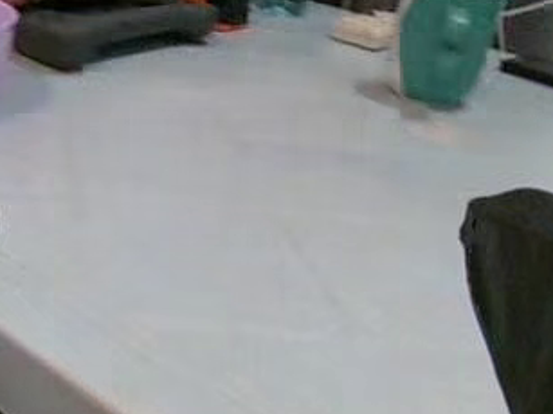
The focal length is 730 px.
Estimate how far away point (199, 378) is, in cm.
26.7
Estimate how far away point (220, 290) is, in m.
0.323
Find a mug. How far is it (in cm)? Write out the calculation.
Position in the image: (447, 36)
Edges: (399, 31), (486, 53)
Size in pixels = sqrt((486 - 399)^2 + (53 - 31)^2) = 90 px
Physical size: about 7.0 cm
Depth = focal length * physical size / size in pixels = 730 * 7.0 / 90 = 56.8 cm
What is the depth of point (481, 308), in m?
0.099
